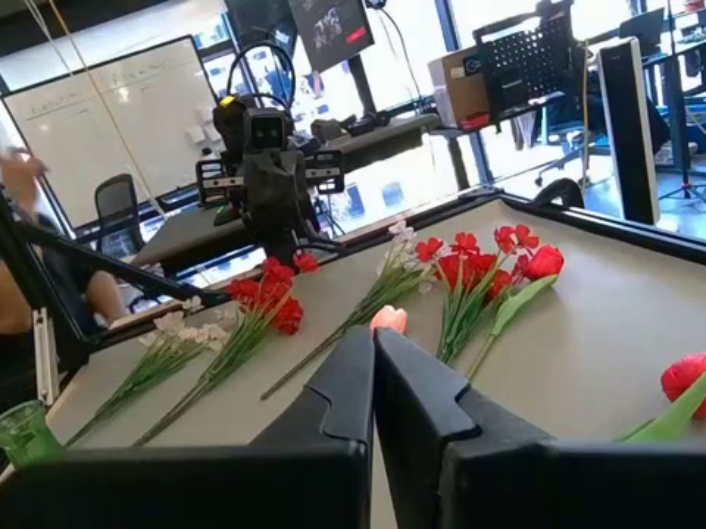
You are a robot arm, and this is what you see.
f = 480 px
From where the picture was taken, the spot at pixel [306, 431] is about six centimetres away.
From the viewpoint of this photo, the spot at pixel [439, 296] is fifty-six centimetres away.
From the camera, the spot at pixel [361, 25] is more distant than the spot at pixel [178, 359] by forty-six centimetres.
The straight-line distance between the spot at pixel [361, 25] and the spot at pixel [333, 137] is thirty-four centimetres.
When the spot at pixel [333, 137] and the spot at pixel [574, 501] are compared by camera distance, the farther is the spot at pixel [333, 137].
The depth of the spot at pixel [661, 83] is two hundred ninety-six centimetres.
